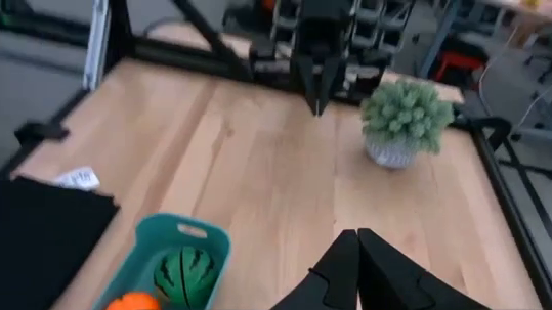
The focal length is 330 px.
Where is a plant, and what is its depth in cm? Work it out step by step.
Pixel: (407, 116)
Edge pixels: (363, 102), (447, 123)
Size in pixels = √((447 − 363)² + (123 − 102)²) = 87 px
Actual size ≈ 13.6 cm
Depth = focal length × actual size ÷ size in pixels = 330 × 13.6 ÷ 87 = 51.6 cm
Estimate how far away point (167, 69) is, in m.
0.624
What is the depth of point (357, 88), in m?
0.677
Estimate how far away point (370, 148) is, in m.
0.560
